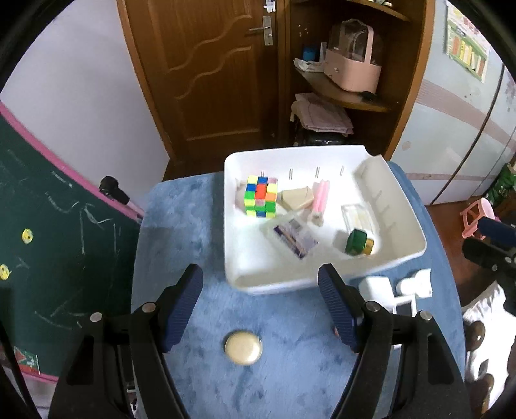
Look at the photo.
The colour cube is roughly 2.0in across.
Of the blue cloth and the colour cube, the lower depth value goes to the blue cloth.
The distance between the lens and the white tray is 12.2in.
